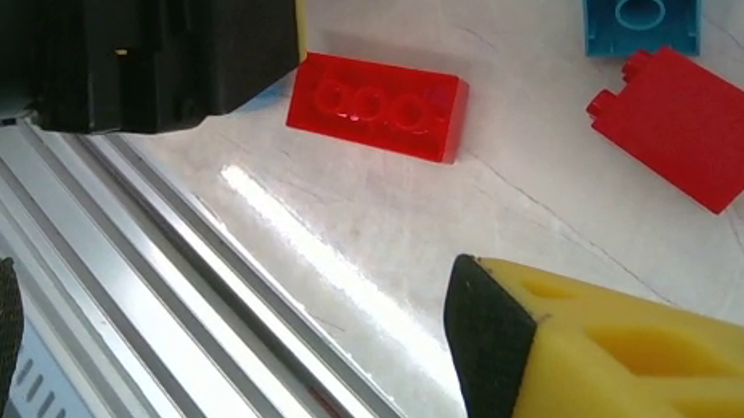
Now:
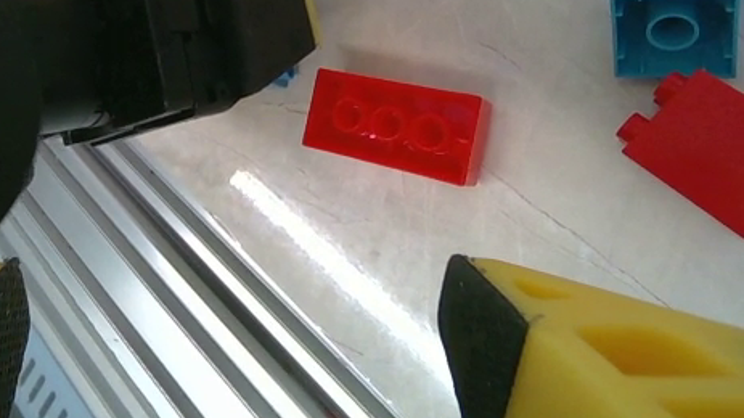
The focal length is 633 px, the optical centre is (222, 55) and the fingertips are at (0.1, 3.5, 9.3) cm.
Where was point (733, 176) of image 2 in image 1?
[693, 147]
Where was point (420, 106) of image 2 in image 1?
[400, 87]
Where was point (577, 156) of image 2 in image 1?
[549, 133]
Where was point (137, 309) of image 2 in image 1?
[132, 302]
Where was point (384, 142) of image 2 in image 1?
[365, 122]
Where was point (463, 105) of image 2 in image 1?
[441, 85]
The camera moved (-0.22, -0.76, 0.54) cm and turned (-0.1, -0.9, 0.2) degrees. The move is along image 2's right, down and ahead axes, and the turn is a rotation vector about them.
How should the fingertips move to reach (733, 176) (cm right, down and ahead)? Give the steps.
Match in image 1: (693, 147)
Lens distortion: small
With the camera's turn undone = (693, 147) rotated by (0.1, 0.9, -0.2) degrees = (709, 145)
Shift in y = 145 − 176 = -31 px
Pixels from centre = 145 − 55 = 90 px
Depth = (focal length × move down − pixels from centre × move ahead) / shift = (633 × (-0.76) − 90 × 0.54) / (-31) = (-481.08 − 48.6) / (-31) = -529.68 / (-31) = 17.1 cm
Right of the camera ≈ 14.0 cm
Down from the camera ≈ 3.3 cm
Offset = (right, down, depth) − fingertips = (14.0, 3.3, 17.1) − (0.1, 3.5, 9.3) = (13.9, -0.2, 7.8) cm
If I closed now, would that point be between the fingertips? no
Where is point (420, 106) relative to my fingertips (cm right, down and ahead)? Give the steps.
Match in image 1: (400, 87)
Lens distortion: small
With the camera's turn undone = (400, 87) rotated by (0.1, 0.9, -0.2) degrees = (411, 85)
Shift in y = 85 − 106 = -21 px
Pixels from centre = 85 − 55 = 30 px
Depth = (focal length × move down − pixels from centre × move ahead) / shift = (633 × (-0.76) − 30 × 0.54) / (-21) = (-481.08 − 16.2) / (-21) = -497.28 / (-21) = 23.7 cm
Right of the camera = (x − centre x) × depth / focal length = (420 − 222) × 23.7 / 633 = 7.4 cm
Down from the camera = (y − centre y) × depth / focal length = (106 − 55) × 23.7 / 633 = 1.9 cm
Offset = (right, down, depth) − fingertips = (7.4, 1.9, 23.7) − (0.1, 3.5, 9.3) = (7.3, -1.6, 14.4) cm
If I closed now, would that point be between the fingertips? no
